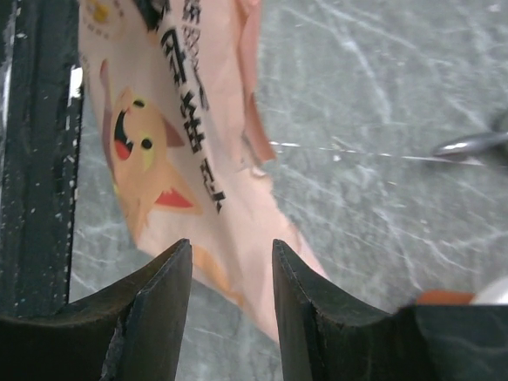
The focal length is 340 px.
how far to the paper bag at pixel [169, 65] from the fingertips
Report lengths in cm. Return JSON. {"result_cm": 9.8}
